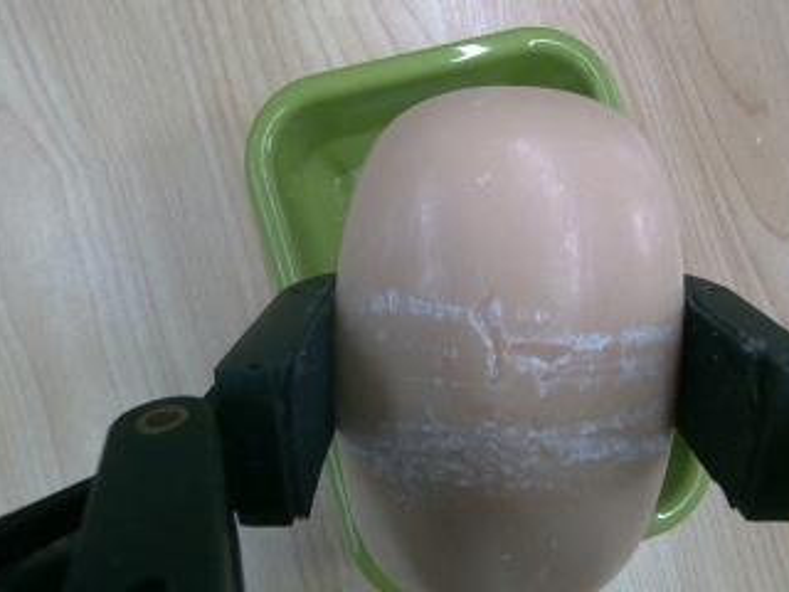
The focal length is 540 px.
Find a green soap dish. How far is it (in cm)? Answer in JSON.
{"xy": [319, 124], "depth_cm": 13.3}
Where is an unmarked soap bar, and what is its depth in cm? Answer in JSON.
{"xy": [509, 277], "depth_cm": 7.5}
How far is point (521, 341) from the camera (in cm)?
7.5
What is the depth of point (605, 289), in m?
0.077
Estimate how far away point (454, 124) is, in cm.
8.0
